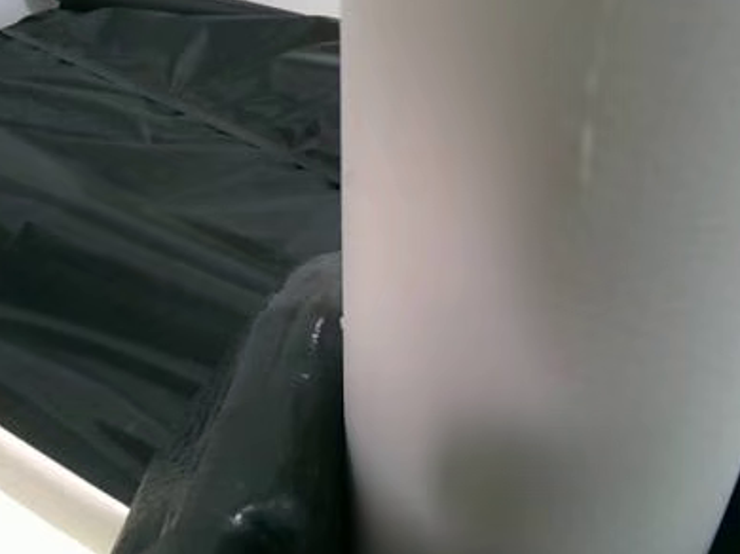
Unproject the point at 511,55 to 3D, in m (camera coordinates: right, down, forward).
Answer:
(0.009, -0.014, 0.050)

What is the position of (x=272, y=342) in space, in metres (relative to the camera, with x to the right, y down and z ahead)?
(-0.008, 0.006, 0.068)

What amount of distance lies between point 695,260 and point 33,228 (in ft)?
1.56

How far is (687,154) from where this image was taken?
5.0 centimetres

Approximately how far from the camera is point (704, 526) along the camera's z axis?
2.36 inches

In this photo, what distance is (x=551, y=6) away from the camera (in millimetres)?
47

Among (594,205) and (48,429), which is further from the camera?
(48,429)

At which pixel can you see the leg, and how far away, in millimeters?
[579,196], 52 millimeters

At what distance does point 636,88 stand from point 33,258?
44.8 cm

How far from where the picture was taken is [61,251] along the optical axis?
460mm

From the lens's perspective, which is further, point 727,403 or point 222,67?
point 222,67

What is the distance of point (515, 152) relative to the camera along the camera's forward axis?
52 mm

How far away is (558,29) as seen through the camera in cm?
4.7

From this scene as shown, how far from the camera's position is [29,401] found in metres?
0.35

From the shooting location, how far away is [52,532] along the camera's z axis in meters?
0.30

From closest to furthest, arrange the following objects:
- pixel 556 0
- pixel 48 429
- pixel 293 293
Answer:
pixel 556 0, pixel 293 293, pixel 48 429

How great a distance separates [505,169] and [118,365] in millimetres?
364
